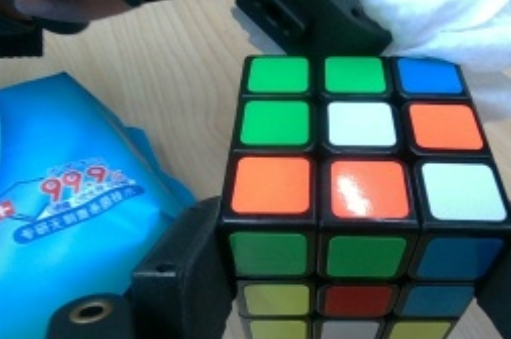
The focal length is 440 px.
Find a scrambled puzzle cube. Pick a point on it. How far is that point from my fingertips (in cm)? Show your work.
Where the fingertips would meet: pixel (346, 243), depth ≈ 11.2 cm
Scrambled puzzle cube: pixel (368, 224), depth ≈ 7.2 cm
Ahead = object depth − fingertip depth = 7.2 − 11.2 = -4.0 cm
Right of the fingertips ≈ 0.0 cm
Down from the fingertips ≈ -0.6 cm
Total distance = √(ahead² + right² + down²) = √((-4.0)² + 0.0² + (-0.6)²) = 4.0 cm
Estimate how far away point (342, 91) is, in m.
0.093
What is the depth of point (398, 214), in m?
0.073
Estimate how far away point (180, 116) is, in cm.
28.1
